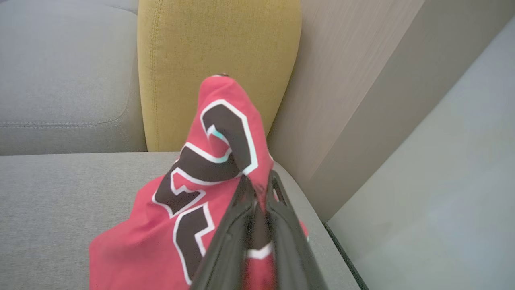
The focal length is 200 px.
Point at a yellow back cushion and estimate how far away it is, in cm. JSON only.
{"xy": [217, 40], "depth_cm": 33.2}
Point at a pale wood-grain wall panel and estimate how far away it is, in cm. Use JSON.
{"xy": [342, 80], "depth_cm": 35.7}
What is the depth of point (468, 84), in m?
0.345
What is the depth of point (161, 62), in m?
0.339
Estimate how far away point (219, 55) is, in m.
0.347
